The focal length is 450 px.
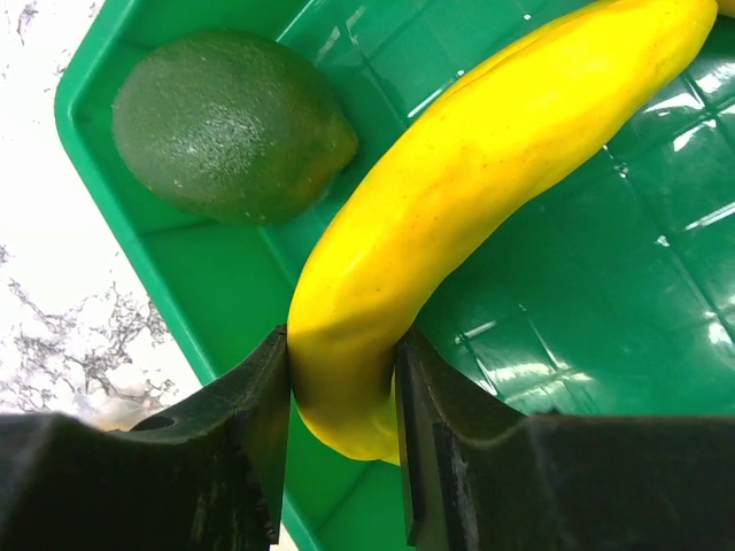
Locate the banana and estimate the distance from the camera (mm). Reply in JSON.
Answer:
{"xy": [494, 195], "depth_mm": 103}

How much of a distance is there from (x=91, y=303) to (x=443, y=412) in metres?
0.288

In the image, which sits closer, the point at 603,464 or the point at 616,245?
the point at 603,464

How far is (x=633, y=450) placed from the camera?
0.031 metres

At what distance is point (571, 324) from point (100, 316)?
10.96 inches

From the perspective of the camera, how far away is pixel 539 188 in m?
0.107

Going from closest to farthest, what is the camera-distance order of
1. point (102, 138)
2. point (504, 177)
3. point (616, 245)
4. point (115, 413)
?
point (504, 177) → point (616, 245) → point (102, 138) → point (115, 413)

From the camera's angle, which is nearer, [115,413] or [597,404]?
[597,404]

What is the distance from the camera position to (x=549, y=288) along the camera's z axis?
0.158 metres

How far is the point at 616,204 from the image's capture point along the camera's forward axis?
14.3 centimetres

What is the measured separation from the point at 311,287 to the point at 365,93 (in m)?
0.092

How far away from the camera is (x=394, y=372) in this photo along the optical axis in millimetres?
135

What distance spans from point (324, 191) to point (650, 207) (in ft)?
0.342

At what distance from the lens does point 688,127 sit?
0.426 feet

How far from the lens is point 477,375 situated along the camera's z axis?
178mm

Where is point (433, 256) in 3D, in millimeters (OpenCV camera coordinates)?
(15, -5, 110)

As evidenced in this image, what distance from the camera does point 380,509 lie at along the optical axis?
181 mm

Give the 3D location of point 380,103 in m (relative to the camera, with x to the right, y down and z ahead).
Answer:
(0.004, -0.066, 0.169)
